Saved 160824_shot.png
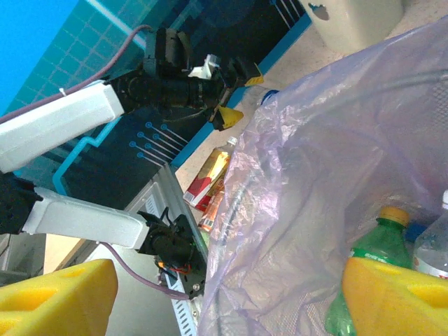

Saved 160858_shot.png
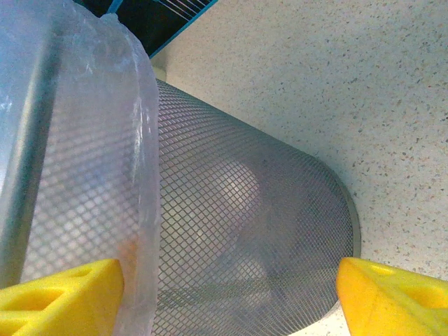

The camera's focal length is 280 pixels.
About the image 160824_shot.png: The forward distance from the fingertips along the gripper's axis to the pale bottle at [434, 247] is 0.14 m.
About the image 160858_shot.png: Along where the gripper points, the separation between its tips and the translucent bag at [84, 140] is 0.04 m.
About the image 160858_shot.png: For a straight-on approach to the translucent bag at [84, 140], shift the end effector 0.06 m left and 0.03 m up.
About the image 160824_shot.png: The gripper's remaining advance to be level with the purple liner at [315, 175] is 0.14 m.
